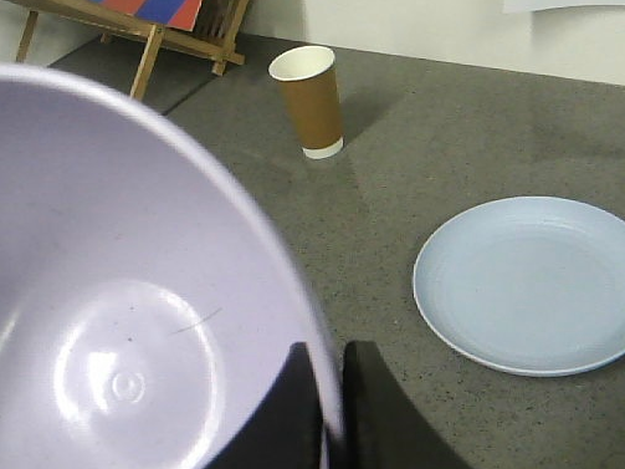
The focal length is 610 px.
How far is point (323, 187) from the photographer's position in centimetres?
80.3

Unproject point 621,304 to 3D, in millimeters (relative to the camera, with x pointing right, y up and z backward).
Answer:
(280, -63, -549)

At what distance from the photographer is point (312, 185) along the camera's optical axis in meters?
0.811

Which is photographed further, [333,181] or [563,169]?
[333,181]

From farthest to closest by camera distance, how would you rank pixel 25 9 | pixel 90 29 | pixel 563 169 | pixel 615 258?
1. pixel 90 29
2. pixel 25 9
3. pixel 563 169
4. pixel 615 258

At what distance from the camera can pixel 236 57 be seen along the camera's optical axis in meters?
1.125

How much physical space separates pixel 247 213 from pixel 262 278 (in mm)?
33

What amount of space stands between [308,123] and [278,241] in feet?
2.327

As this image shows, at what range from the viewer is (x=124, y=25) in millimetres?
965

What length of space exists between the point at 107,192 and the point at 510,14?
0.837 metres

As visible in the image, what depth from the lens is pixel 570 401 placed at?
19.79 inches

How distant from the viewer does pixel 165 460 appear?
164 mm

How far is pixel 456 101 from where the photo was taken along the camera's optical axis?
884mm

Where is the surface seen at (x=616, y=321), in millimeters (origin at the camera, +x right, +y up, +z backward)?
(270, -77, -537)

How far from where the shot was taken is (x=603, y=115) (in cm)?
78.1

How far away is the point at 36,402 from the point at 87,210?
5.5cm

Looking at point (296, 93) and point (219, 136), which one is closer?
point (296, 93)

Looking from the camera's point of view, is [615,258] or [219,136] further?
[219,136]

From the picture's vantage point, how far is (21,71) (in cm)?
12.0

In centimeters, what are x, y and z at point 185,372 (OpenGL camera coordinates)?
(-3.4, -3.7, -16.7)

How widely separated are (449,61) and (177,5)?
16.99 inches

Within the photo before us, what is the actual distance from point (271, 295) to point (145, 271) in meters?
0.041

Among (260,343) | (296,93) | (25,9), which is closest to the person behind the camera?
(260,343)
